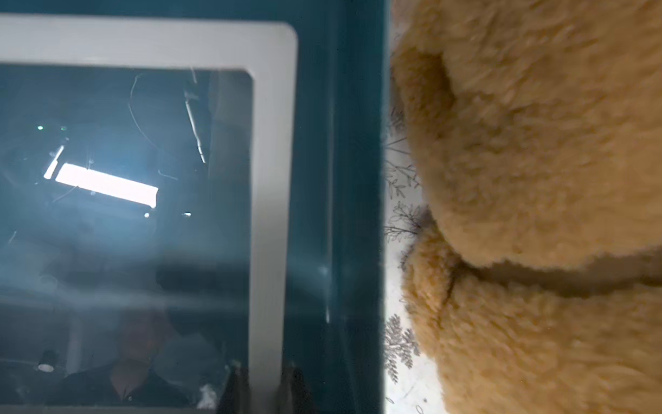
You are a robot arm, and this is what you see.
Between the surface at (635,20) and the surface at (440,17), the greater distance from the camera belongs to the surface at (440,17).
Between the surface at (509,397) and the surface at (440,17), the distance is 0.15 m.
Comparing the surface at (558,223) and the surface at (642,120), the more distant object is the surface at (558,223).
